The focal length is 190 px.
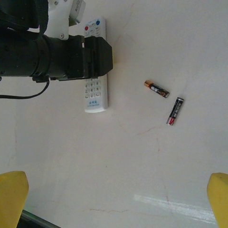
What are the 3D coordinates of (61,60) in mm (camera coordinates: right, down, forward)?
(-74, -75, 262)

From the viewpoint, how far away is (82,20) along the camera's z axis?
401mm

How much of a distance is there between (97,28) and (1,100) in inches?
18.35

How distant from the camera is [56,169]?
1.447 ft

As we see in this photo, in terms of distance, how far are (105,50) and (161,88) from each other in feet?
0.354

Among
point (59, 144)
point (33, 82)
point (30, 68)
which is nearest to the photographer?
point (30, 68)

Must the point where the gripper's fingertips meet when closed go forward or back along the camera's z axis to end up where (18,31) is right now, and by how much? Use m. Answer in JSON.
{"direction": "forward", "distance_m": 0.110}

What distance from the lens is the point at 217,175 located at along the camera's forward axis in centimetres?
8.6

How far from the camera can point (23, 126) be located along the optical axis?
53.7 centimetres

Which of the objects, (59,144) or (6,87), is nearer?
(59,144)

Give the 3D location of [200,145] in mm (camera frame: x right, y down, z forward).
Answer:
(119, 44, 253)

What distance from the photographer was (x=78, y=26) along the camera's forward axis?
1.342 feet

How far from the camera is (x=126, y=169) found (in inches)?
12.74

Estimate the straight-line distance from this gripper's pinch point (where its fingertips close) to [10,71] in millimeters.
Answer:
183

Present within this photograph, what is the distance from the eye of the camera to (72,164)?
0.408m

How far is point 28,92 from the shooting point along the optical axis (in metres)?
0.528

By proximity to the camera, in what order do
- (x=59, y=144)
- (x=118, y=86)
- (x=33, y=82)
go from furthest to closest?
(x=33, y=82) > (x=59, y=144) > (x=118, y=86)

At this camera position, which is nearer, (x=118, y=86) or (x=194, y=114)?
(x=194, y=114)

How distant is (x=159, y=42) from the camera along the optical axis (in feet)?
0.964

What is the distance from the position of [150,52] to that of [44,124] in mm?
317

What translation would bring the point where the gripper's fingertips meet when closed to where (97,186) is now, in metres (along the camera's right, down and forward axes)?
(-0.034, 0.106, 0.269)

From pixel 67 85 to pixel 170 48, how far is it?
9.50 inches

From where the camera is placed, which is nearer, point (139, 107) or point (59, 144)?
point (139, 107)

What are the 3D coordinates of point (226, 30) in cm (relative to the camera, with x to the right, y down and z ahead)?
(14.6, -10.8, 23.8)

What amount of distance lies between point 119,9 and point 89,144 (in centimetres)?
26.3

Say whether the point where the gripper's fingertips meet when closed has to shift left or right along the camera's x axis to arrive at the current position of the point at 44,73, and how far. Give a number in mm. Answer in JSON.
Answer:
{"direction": "left", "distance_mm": 95}

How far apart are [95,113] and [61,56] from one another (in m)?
0.141
